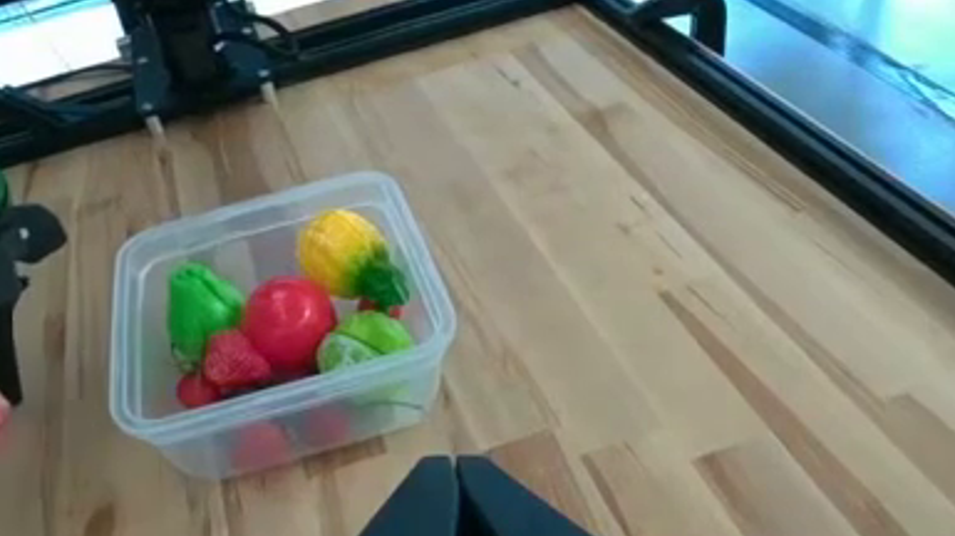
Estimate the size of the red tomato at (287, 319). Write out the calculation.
Real size ≈ 4.9 cm
Opposite edges: (265, 359), (309, 281)
Apparent size = √((309 - 265)² + (359 - 281)²) = 90 px
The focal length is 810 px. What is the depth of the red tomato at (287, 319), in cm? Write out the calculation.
Depth = focal length · real size / apparent size = 810 · 4.9 / 90 = 44.1 cm
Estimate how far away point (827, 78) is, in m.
2.266
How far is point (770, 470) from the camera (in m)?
0.368
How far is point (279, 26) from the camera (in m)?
0.760
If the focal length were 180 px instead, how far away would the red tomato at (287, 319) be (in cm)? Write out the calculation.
Depth = focal length · real size / apparent size = 180 · 4.9 / 90 = 9.8 cm
